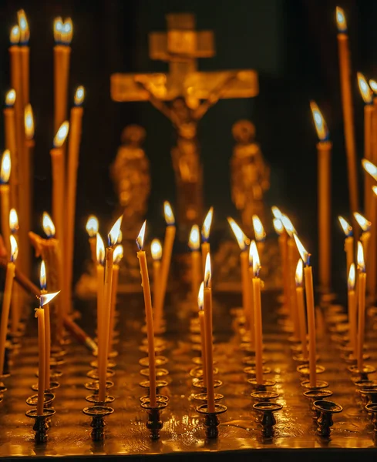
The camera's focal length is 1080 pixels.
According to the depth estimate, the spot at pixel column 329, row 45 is 1.46 m from the camera.
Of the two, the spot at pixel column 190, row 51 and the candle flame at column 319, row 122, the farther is the spot at pixel column 190, row 51.
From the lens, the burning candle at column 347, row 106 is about 1.19 m away.
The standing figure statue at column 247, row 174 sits 1.42 m from the camera.
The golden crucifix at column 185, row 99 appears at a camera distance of 1.44 m.
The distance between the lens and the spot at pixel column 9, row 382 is 0.94 m.
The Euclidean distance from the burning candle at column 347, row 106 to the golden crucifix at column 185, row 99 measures 0.31 m.
